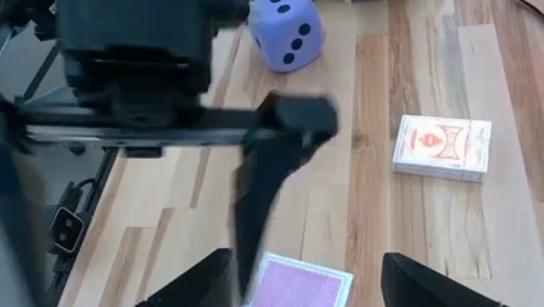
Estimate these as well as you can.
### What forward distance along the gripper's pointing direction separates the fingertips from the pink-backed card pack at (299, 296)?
23.6 centimetres ahead.

